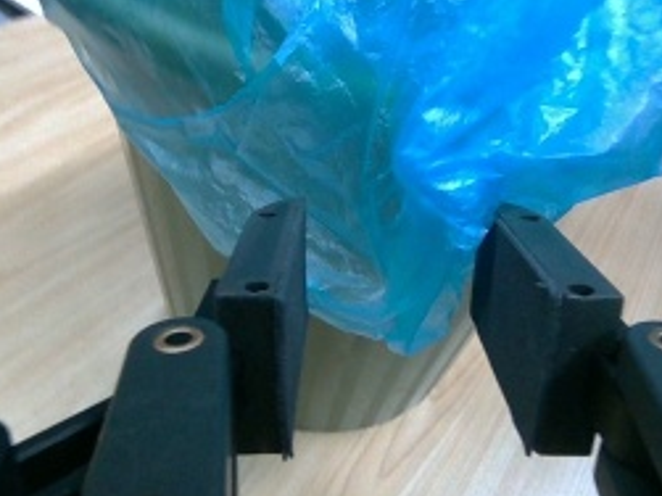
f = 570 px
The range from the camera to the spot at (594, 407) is 7.6 cm.
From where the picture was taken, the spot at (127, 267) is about 32.7 cm away.
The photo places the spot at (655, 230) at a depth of 41.4 cm.
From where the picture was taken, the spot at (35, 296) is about 30.6 cm away.
